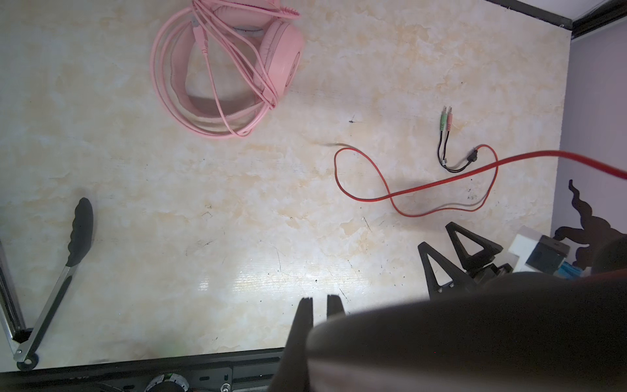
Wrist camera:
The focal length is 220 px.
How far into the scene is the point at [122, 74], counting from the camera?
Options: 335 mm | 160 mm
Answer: 335 mm
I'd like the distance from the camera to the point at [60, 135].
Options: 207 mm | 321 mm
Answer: 321 mm
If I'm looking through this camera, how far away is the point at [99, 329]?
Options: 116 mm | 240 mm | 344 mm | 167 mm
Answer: 344 mm
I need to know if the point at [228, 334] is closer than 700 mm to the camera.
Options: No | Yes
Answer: Yes
